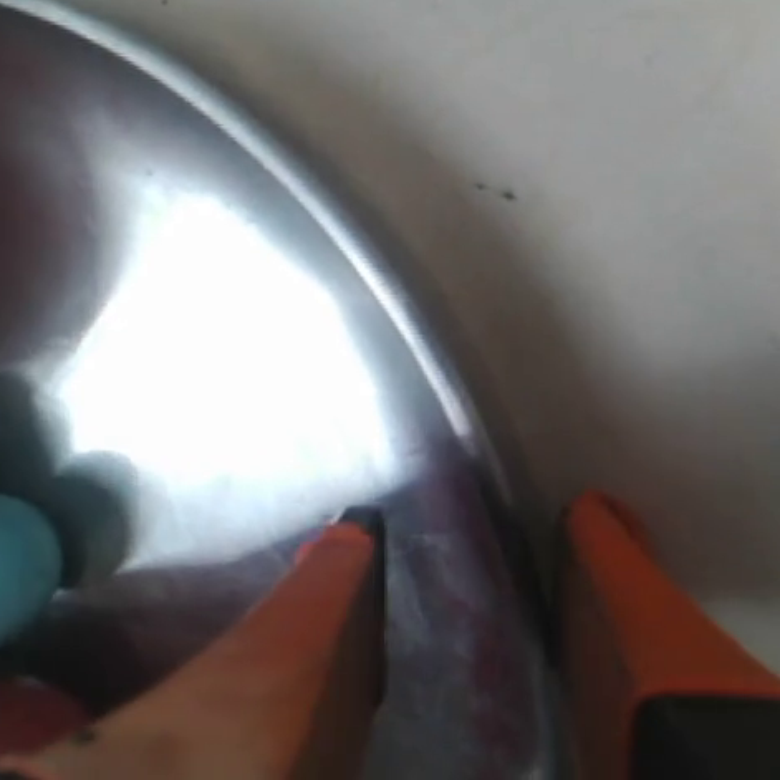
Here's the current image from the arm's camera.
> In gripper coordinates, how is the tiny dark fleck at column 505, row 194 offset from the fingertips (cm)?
I'd say 0.6 cm to the right, 4.9 cm up and 3.2 cm forward.
